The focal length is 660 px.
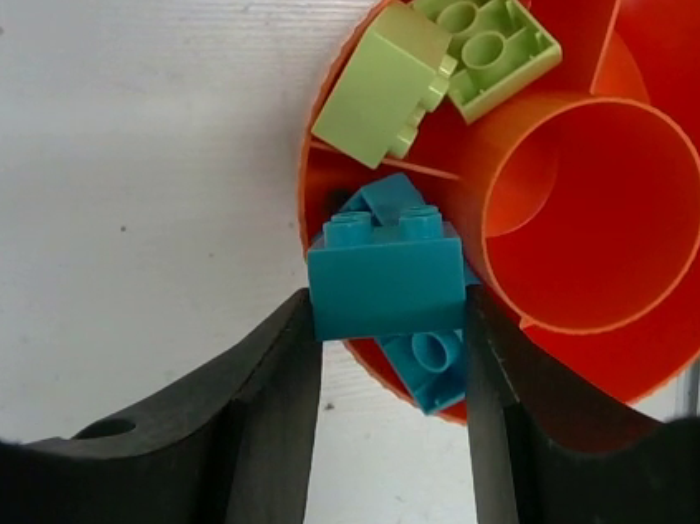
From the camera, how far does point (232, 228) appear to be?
271 millimetres

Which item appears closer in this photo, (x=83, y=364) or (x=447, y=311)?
(x=447, y=311)

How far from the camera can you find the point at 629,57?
223 millimetres

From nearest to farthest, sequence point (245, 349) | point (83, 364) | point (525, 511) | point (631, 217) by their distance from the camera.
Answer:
point (525, 511), point (245, 349), point (631, 217), point (83, 364)

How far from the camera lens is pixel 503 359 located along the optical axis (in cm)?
9.8

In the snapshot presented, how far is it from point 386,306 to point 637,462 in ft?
0.331

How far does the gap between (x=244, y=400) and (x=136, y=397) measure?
0.218 metres

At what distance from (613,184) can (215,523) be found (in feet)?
0.571

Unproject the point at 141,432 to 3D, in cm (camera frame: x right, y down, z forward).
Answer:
(-2.2, 1.8, 7.5)

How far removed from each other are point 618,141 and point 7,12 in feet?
0.706

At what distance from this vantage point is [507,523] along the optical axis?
0.077 metres

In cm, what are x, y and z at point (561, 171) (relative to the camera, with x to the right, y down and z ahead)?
(8.1, -3.5, 24.4)

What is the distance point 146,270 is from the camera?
272mm

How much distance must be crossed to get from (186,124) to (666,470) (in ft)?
0.799

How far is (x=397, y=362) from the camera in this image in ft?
0.620

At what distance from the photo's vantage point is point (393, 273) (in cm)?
13.9

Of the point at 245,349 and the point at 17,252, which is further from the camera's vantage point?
the point at 17,252

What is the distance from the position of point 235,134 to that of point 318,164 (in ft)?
0.305

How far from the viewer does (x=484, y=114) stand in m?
0.171

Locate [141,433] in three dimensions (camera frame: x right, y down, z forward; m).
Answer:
(-0.022, 0.018, 0.074)

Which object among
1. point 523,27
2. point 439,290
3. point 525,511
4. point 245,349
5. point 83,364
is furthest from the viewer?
point 83,364

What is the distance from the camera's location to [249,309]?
0.925ft

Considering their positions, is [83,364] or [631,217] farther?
[83,364]
